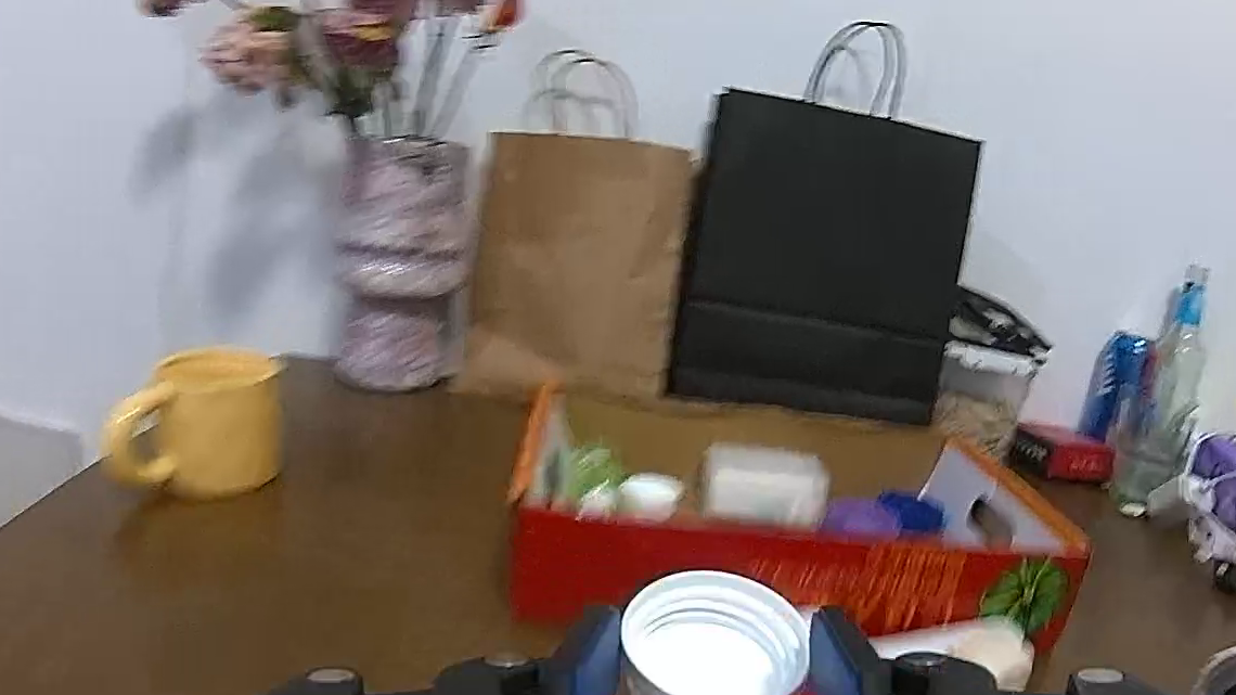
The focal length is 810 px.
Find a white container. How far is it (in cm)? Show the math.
Pixel: (763, 479)
Endpoints: (702, 479), (828, 491)
Span in pixels = sqrt((828 - 702)^2 + (491 - 479)^2) = 127 px
Physical span ≈ 9.1 cm
Depth = focal length * physical span / span in pixels = 810 * 9.1 / 127 = 58.0 cm
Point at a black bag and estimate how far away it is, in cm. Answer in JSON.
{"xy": [826, 268], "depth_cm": 72.6}
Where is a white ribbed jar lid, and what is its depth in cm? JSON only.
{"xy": [715, 669], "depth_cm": 13.8}
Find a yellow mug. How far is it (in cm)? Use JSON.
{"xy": [208, 436], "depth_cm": 44.6}
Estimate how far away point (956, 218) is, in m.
0.72
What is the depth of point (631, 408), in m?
0.61
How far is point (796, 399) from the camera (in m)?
0.76
